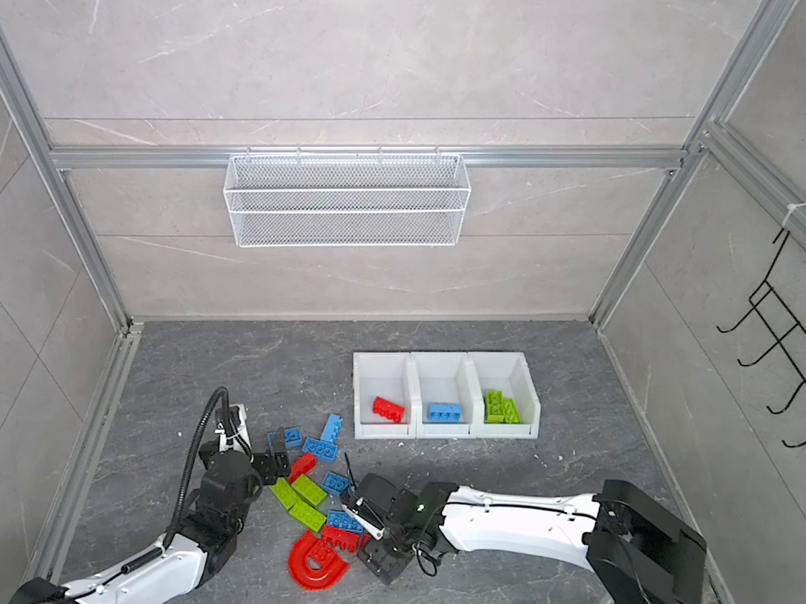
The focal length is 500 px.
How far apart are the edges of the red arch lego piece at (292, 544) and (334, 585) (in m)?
0.096
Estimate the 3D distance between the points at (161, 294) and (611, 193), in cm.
102.6
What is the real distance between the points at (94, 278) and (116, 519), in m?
0.540
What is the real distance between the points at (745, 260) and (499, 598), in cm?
70.7
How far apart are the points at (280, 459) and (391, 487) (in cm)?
20.0
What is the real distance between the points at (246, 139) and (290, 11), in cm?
22.5
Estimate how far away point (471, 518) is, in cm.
57.5
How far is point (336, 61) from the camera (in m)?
0.818
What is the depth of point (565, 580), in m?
0.845
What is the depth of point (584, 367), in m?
1.145
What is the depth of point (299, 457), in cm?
97.6
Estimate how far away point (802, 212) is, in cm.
70.5
